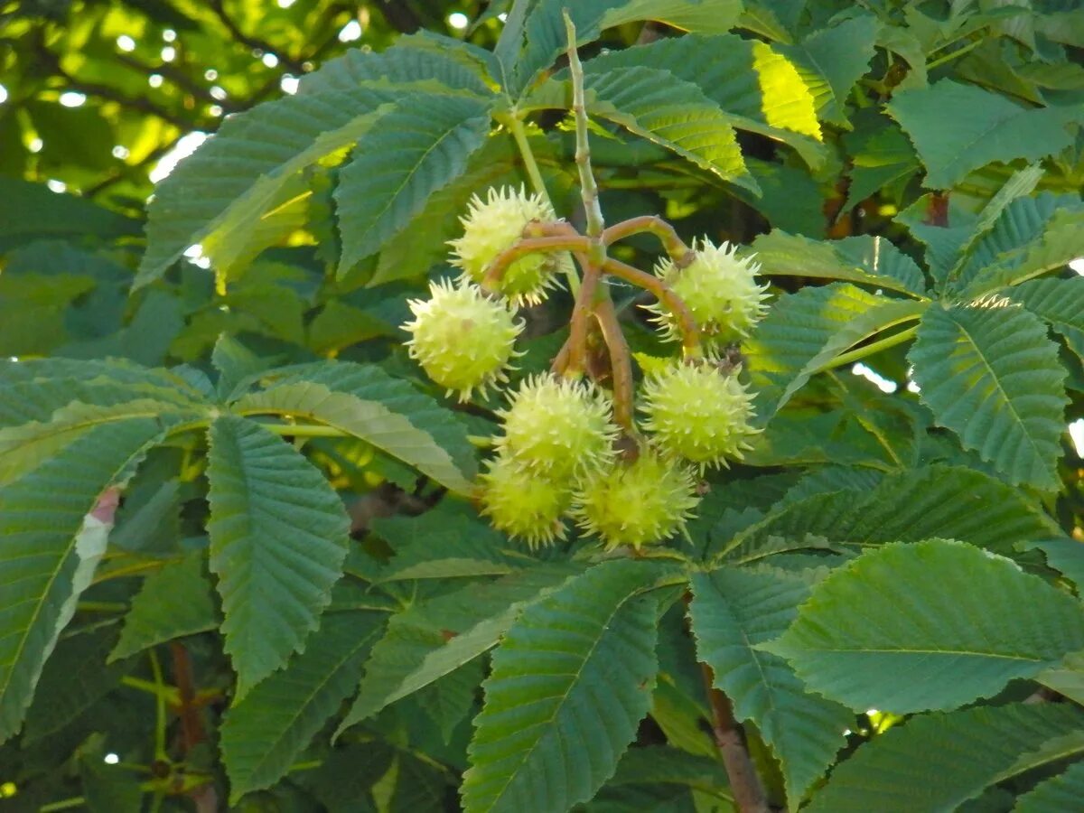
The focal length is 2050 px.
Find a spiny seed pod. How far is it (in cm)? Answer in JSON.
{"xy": [714, 293], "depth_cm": 89.8}
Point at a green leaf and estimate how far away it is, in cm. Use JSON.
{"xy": [911, 513], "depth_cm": 90.4}
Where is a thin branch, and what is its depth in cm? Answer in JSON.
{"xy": [663, 298], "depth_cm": 89.2}
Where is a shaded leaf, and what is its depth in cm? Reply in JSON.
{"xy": [270, 546], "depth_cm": 84.6}
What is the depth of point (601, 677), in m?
0.813
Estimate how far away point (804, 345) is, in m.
0.907
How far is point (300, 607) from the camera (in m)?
0.837
